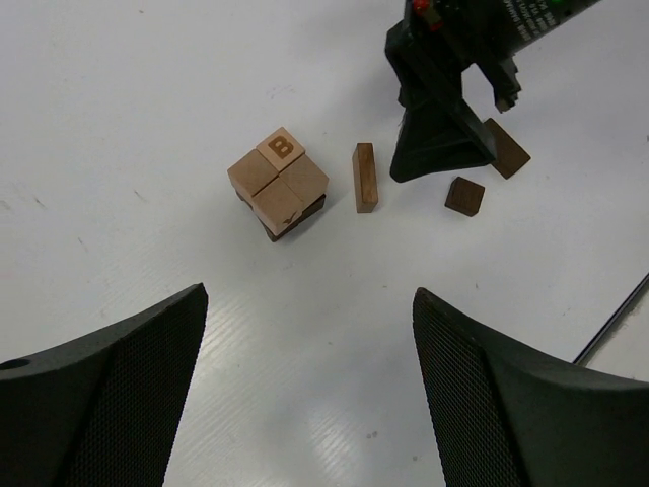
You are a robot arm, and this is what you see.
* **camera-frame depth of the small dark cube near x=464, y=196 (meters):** 0.382
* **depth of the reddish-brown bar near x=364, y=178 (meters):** 0.360
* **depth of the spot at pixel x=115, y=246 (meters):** 0.354
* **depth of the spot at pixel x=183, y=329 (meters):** 0.126
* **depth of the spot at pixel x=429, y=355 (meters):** 0.124
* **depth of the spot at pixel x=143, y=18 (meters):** 0.417
